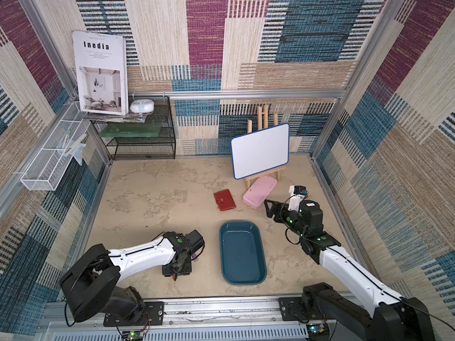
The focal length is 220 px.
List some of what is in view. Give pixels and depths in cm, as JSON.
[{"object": "black wire shelf", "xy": [162, 147], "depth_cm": 121.6}, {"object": "Inedia magazine", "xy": [103, 87], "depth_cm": 81.0}, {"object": "green board on shelf", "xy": [110, 130], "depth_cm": 101.8}, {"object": "red leather wallet", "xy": [225, 201], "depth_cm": 103.1}, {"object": "blue framed whiteboard", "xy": [263, 150], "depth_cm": 95.7}, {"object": "white round device", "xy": [137, 106], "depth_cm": 87.9}]
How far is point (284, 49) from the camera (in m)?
0.83
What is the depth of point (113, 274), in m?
0.43
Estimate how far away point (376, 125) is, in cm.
82.4
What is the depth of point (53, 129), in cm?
78.5
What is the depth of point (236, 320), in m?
0.74
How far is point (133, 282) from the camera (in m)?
0.82
